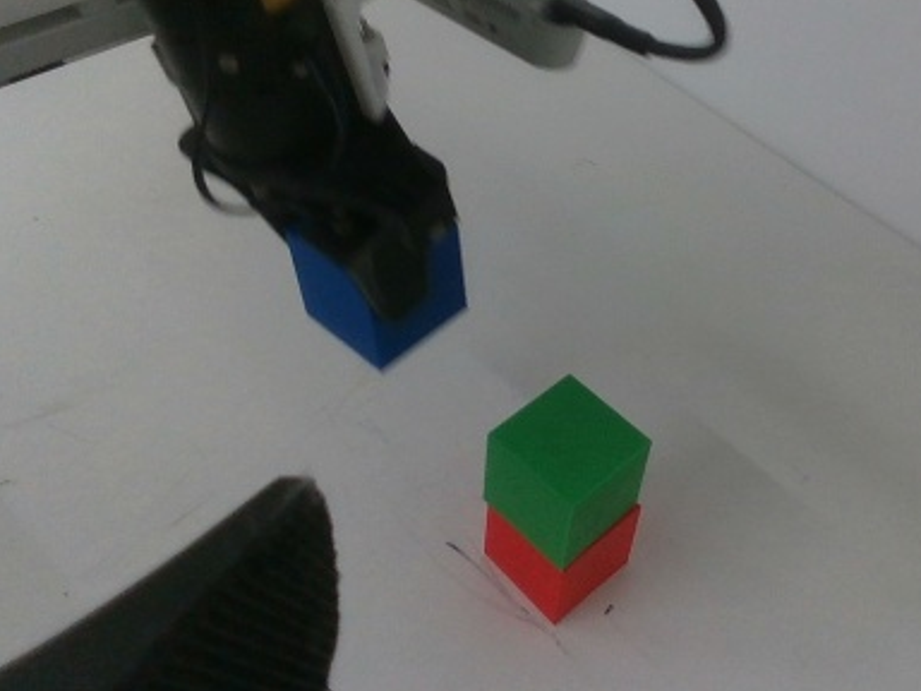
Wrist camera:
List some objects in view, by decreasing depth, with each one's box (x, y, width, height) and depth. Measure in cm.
- red block: [484, 504, 156, 120], 48.2 cm
- green cube: [484, 377, 166, 192], 43.8 cm

